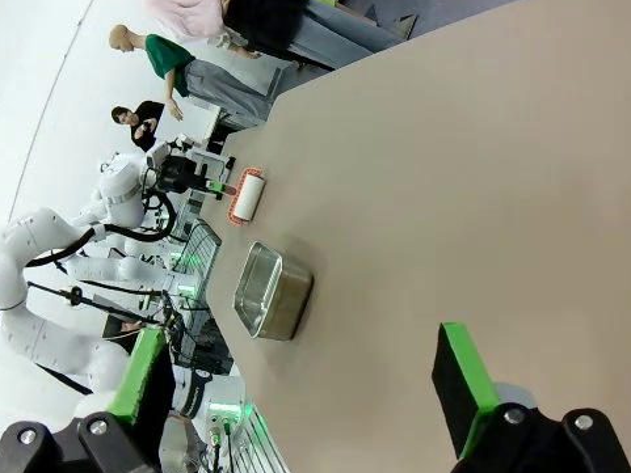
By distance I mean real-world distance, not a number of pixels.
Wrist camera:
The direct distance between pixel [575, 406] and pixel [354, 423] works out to 26 cm.
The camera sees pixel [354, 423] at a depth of 47 cm.
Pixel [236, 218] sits 110 cm from the camera.
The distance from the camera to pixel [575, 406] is 26 cm.
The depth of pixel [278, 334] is 66 cm.
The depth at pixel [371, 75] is 72 cm.
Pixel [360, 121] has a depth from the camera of 71 cm.
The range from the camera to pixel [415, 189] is 52 cm.
